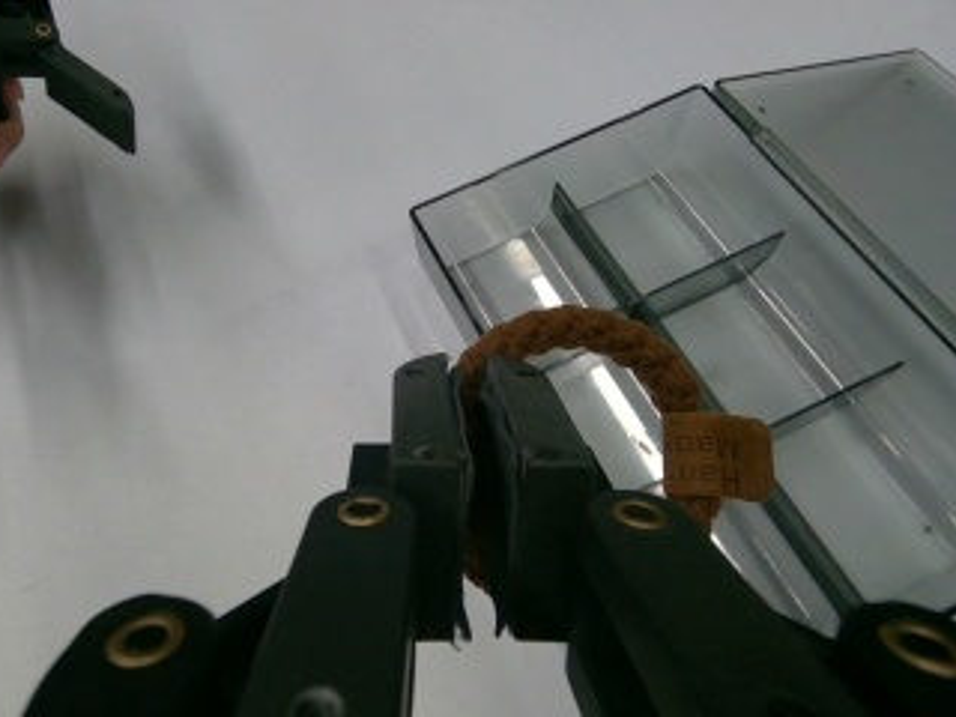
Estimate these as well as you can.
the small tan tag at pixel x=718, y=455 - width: 0.014 meters
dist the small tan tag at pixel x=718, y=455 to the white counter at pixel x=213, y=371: 0.221 meters
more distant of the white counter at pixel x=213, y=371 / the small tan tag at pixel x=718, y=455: the white counter
